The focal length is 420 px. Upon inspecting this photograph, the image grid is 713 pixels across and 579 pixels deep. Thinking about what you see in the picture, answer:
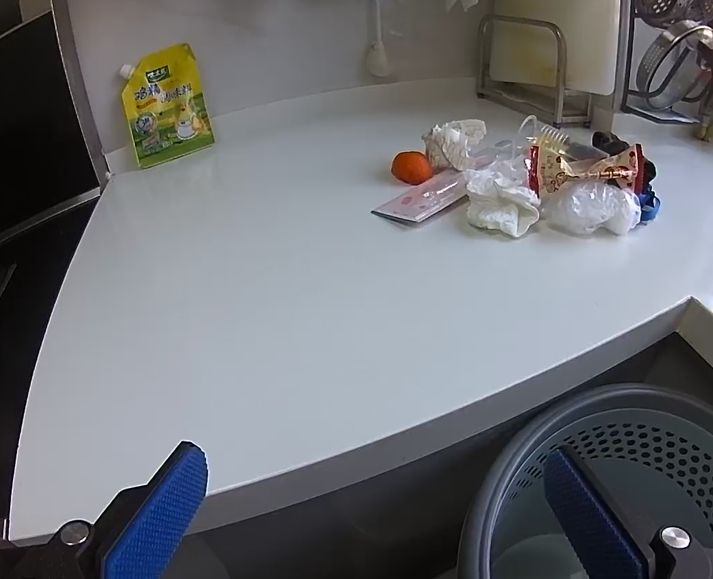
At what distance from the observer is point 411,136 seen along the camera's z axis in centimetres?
53.6

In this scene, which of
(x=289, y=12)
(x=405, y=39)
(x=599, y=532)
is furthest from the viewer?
(x=405, y=39)

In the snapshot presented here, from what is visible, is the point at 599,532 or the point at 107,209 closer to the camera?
the point at 599,532

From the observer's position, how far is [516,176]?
1.191 feet

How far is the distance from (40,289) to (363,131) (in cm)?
45.7

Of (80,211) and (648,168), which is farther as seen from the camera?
(80,211)

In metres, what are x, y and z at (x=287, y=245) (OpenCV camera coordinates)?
(-0.056, -0.036, 0.337)

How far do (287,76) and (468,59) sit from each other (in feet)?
1.11

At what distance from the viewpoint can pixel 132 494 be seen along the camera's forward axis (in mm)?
78

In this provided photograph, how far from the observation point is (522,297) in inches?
10.29

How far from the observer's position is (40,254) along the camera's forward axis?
40.5cm

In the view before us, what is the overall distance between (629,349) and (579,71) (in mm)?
447

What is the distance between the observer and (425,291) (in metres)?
0.28

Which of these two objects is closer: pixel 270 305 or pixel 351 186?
pixel 270 305

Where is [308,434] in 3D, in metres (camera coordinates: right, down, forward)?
(-0.024, 0.070, 0.195)

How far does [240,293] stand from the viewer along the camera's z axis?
0.29 meters

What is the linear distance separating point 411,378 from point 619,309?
155 mm

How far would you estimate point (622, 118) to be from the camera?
0.53 m

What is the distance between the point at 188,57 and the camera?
0.54m

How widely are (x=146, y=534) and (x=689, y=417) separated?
1.181 feet

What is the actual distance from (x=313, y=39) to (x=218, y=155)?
24.6 centimetres

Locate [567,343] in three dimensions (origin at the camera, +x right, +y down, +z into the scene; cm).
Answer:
(12.5, 3.0, 22.6)

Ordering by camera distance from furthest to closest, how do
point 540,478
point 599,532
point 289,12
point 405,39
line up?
point 405,39
point 289,12
point 540,478
point 599,532
